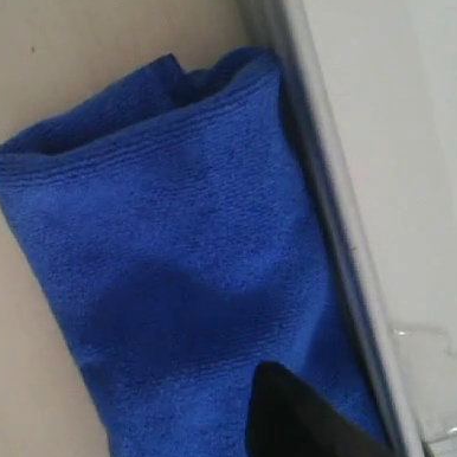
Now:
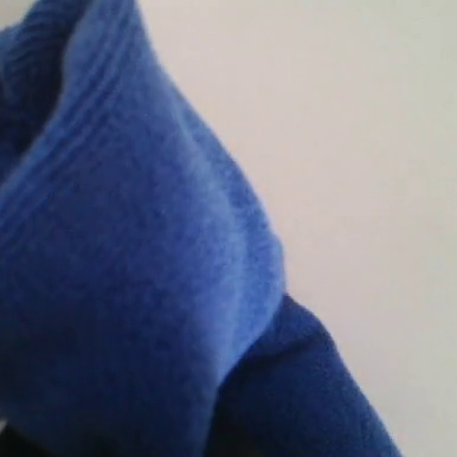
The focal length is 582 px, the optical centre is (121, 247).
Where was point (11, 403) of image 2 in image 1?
moved
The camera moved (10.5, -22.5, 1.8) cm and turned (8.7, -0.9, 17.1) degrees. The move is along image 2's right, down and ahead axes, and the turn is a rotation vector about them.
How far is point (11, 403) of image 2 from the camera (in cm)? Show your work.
Same point in image 1: it moved, so can't triangulate
Estimated depth ≈ 7.3 cm
